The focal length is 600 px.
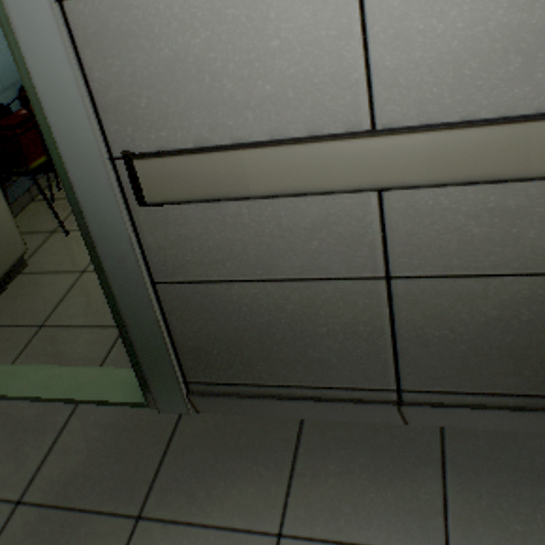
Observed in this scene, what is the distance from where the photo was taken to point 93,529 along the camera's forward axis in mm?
2104

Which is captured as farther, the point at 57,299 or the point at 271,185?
the point at 57,299

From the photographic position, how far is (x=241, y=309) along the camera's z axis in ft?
6.96

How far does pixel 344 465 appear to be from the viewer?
85.3 inches

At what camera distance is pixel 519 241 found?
1765 millimetres

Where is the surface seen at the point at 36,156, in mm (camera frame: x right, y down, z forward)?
(-1535, -756, 3734)

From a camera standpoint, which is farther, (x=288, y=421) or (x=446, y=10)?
(x=288, y=421)

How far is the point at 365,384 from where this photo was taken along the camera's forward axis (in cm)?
221

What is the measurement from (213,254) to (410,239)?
0.63 m

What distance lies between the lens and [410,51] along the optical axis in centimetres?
151

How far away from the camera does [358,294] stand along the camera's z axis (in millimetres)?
1984

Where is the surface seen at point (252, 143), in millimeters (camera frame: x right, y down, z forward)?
(-61, -372, 1693)

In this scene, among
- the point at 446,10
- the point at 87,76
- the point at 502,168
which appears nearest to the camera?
the point at 446,10

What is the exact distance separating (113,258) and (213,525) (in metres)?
0.95

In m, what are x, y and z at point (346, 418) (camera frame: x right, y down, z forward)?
(0.26, 0.53, 2.31)

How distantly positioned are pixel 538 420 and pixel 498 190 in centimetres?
87

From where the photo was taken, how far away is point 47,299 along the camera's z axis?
3.36 m

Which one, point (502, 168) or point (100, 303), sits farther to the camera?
point (100, 303)

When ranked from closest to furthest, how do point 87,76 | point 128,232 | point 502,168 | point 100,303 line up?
point 502,168 → point 87,76 → point 128,232 → point 100,303

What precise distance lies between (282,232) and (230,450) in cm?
90

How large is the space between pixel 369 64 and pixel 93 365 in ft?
6.39

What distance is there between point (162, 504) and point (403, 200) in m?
1.33

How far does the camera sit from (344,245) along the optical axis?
188 cm
